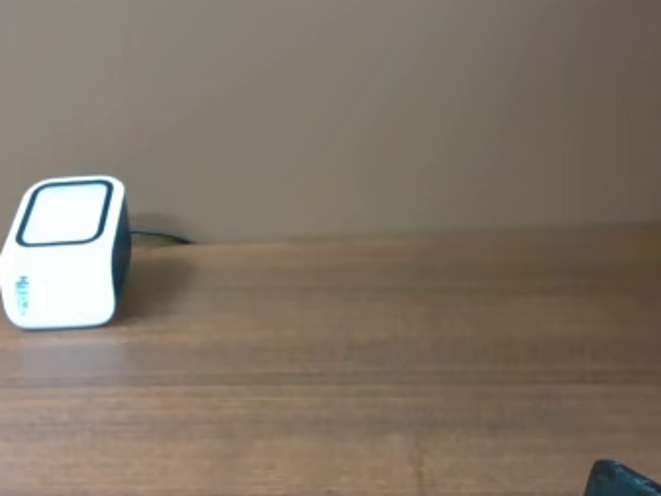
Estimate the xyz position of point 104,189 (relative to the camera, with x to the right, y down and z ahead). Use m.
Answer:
(-0.196, -0.051, 0.539)

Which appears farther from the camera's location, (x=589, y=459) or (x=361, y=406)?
(x=361, y=406)

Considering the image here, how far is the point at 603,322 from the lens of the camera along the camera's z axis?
0.493 meters

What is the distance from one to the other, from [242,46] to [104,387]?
31.9 cm

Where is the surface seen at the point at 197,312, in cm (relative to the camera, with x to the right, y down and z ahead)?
(-11.0, 5.3, 51.5)

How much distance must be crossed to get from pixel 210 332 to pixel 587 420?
26.6 cm

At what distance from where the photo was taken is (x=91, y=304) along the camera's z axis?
484mm

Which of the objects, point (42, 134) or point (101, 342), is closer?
point (101, 342)

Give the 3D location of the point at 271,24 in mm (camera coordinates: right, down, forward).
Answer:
(-53, -197, 559)

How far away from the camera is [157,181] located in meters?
0.614

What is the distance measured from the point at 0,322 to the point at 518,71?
50.2cm

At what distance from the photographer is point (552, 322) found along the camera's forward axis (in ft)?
1.618

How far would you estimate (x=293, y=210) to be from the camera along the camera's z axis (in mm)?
636

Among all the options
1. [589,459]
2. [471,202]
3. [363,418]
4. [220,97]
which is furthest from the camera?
[471,202]

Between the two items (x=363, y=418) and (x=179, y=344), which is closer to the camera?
(x=363, y=418)

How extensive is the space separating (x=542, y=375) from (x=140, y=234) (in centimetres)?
40.2

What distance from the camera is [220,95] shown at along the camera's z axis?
0.583 meters

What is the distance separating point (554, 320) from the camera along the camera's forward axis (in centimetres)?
49.6

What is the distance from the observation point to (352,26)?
565 millimetres

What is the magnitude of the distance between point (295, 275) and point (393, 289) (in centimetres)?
8.9

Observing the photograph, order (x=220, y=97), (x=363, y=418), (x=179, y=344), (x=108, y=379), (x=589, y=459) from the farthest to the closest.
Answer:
(x=220, y=97), (x=179, y=344), (x=108, y=379), (x=363, y=418), (x=589, y=459)

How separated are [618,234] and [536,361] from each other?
25.2cm

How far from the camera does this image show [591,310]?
1.677 ft
